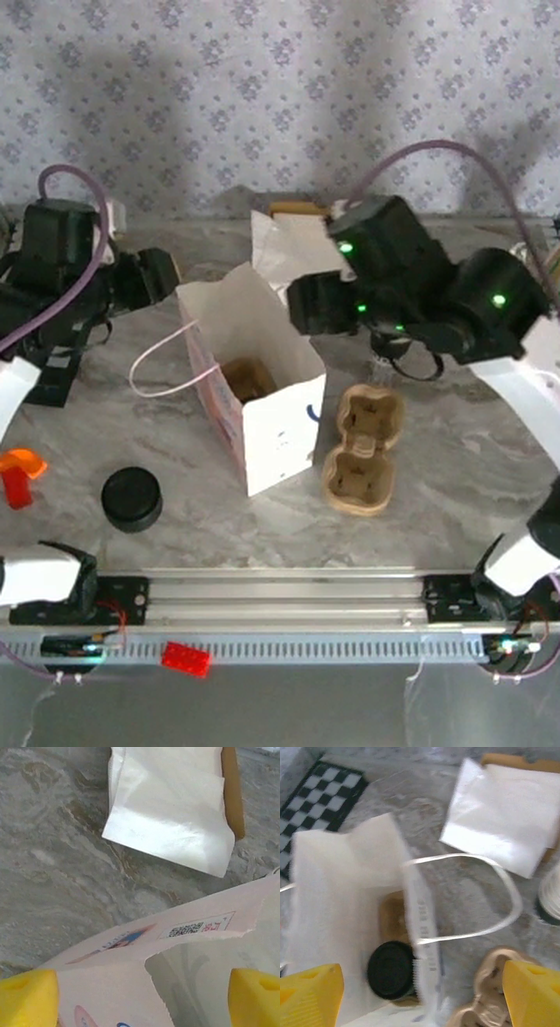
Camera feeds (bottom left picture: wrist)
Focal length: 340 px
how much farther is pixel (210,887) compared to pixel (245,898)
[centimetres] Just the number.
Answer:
35.0
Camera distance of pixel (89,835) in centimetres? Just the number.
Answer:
47.3
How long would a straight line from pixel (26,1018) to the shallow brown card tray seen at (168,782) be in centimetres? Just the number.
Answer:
48.6
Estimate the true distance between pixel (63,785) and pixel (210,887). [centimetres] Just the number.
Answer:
27.4
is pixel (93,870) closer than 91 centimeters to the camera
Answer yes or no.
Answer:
yes
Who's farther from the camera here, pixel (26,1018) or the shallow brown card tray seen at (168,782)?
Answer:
shallow brown card tray seen at (168,782)
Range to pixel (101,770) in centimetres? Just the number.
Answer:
50.8
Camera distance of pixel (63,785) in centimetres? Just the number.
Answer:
47.4
